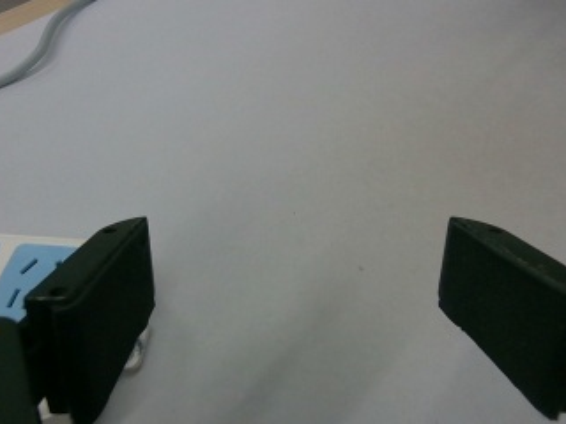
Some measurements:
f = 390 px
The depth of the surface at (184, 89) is 272mm.
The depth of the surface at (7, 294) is 148mm.
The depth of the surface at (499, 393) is 154mm.
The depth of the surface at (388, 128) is 244mm.
